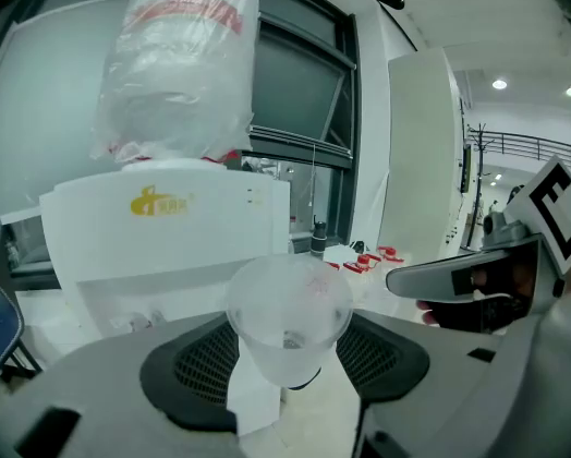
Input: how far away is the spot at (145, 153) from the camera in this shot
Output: 17 cm.
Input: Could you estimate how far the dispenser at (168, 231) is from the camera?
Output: 14 cm.
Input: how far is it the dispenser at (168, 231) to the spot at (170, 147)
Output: 13 cm.
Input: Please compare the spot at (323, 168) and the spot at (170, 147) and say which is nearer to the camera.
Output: The spot at (170, 147).
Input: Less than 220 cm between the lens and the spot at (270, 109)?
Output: Yes.
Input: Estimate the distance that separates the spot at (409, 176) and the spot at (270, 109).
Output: 97 cm.
